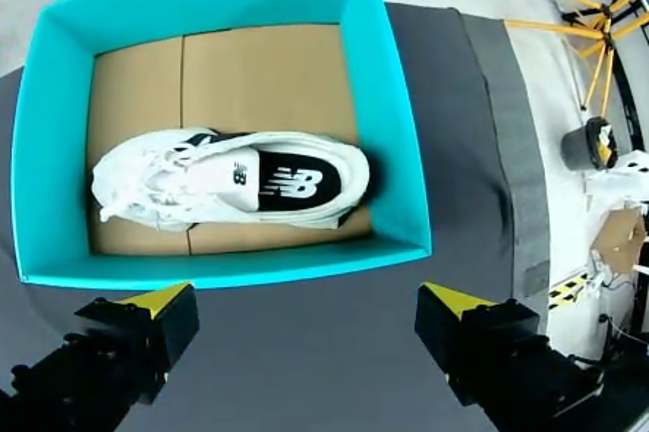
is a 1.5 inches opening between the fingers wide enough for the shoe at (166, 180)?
Nope.
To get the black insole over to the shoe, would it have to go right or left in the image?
Left.
